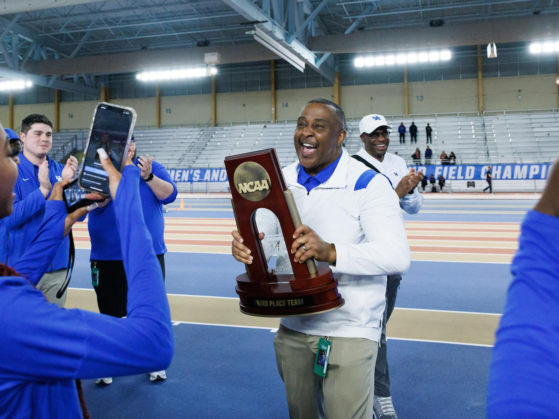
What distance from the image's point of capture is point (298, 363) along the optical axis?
2408 millimetres

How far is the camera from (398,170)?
181 inches

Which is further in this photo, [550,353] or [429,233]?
[429,233]

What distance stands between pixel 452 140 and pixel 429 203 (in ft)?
33.2

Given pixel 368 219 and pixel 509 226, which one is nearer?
pixel 368 219

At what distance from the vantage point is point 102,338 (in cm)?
113

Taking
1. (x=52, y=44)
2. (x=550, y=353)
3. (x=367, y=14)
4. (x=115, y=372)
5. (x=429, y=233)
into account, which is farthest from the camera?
(x=52, y=44)

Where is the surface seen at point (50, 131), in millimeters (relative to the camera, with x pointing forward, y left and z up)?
(3994, 1847, 635)

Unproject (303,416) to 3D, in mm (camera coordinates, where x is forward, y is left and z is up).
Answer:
(2382, -115, -985)

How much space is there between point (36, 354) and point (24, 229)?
165cm

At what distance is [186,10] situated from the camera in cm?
2371

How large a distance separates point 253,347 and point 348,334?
2.96 metres

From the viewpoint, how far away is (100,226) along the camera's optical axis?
413cm

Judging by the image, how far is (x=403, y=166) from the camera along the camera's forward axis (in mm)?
4683

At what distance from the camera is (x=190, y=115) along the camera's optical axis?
35129 millimetres

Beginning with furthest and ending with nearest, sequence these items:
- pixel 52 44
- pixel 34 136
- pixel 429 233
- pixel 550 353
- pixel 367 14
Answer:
pixel 52 44 → pixel 367 14 → pixel 429 233 → pixel 34 136 → pixel 550 353

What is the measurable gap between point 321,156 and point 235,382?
2.54 m

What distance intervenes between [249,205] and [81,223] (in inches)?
651

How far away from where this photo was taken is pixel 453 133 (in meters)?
28.5

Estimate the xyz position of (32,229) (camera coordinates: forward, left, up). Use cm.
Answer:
(228, 112, -9)

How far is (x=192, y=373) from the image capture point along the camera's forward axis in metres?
4.52

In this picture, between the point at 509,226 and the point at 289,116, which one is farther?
the point at 289,116

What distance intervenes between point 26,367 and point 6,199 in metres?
0.43
